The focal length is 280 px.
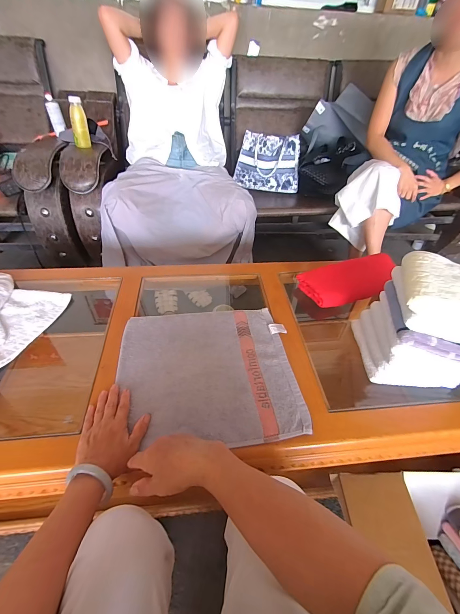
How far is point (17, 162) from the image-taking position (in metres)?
1.031

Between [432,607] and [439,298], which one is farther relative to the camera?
[439,298]

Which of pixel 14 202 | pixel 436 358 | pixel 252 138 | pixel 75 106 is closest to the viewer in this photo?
pixel 436 358

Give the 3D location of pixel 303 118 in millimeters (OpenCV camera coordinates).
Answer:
(386, -995, 1497)

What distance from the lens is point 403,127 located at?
3.710 feet

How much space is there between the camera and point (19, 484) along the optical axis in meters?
0.469

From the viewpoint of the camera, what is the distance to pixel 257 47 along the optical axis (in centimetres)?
144.3

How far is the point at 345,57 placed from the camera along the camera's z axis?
1526 mm

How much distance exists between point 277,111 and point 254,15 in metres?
0.412

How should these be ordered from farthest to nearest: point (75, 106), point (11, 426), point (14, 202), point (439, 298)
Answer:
1. point (14, 202)
2. point (75, 106)
3. point (11, 426)
4. point (439, 298)

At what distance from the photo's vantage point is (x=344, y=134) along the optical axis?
1408mm

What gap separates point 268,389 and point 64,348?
82.5 centimetres

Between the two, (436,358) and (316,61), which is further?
(316,61)

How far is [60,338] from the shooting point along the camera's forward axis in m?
1.046

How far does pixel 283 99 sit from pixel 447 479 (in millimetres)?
1774

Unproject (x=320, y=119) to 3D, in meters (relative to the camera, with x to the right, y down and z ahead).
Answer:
(0.444, -0.917, 1.386)

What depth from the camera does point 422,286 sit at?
1.607 feet

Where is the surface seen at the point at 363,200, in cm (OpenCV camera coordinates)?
(51.3, -40.8, 109.2)

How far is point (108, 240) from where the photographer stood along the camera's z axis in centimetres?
113.2

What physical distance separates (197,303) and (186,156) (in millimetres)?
645

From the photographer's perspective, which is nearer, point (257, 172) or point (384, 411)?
point (384, 411)

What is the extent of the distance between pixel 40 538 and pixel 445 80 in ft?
5.287

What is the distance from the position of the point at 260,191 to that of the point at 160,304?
785 mm
